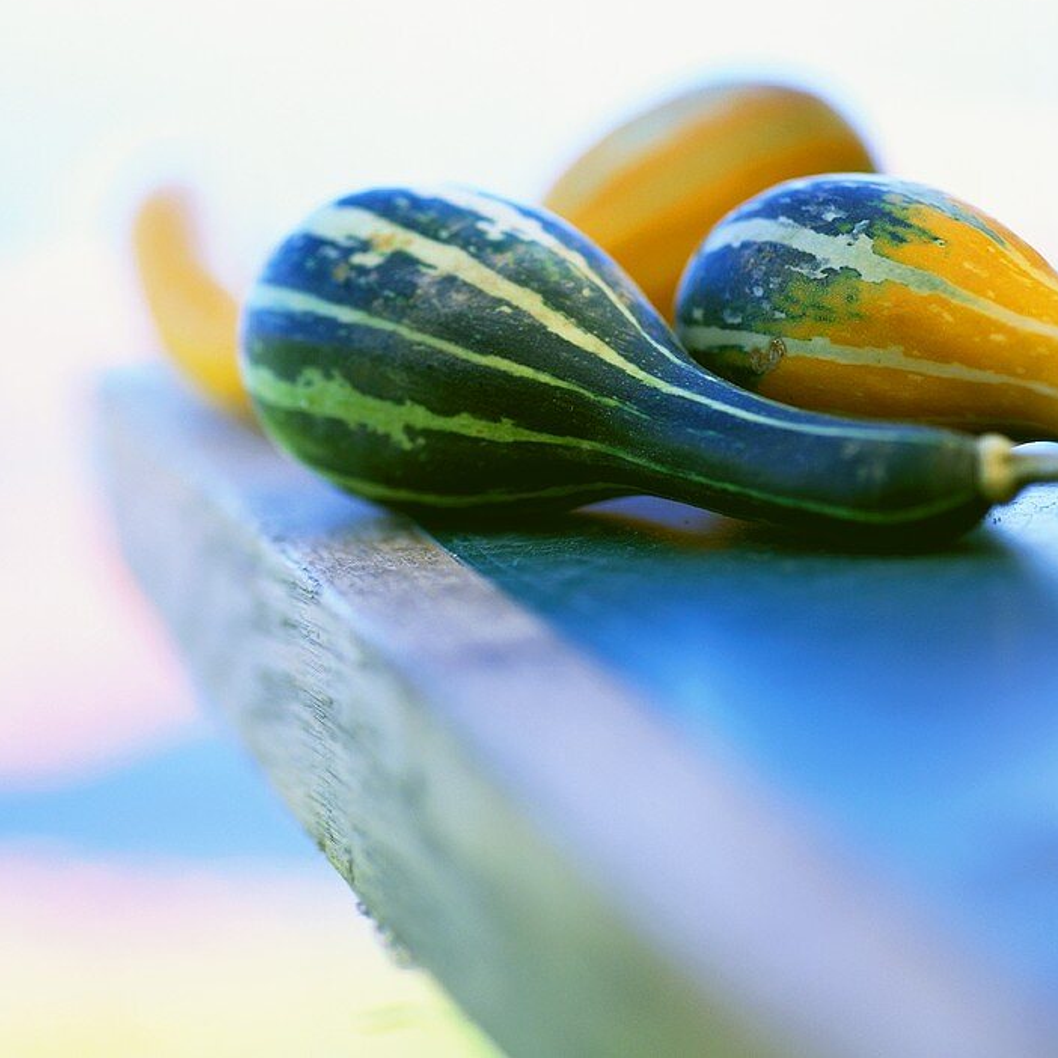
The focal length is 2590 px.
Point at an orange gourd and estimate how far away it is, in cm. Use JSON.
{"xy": [596, 196], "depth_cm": 59.0}
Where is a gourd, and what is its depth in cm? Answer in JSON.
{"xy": [559, 388], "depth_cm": 45.3}
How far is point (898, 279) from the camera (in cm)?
44.7
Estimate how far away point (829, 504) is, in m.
0.42
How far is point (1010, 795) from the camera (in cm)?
34.5
